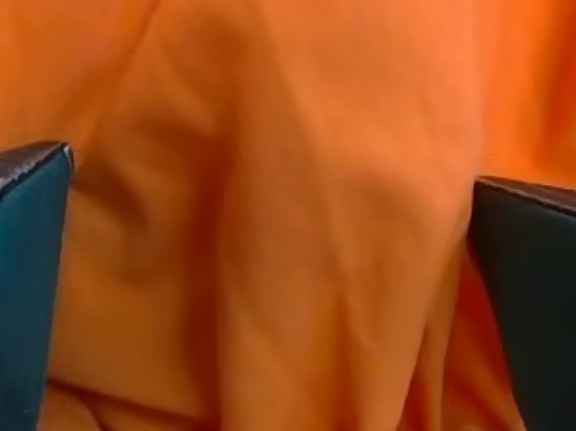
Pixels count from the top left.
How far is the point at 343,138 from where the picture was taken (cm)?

8.7 cm

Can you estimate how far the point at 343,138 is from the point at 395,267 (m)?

0.017 m

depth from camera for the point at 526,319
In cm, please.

8.8 cm

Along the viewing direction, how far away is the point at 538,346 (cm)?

8.6 cm

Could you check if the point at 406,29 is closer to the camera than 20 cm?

yes

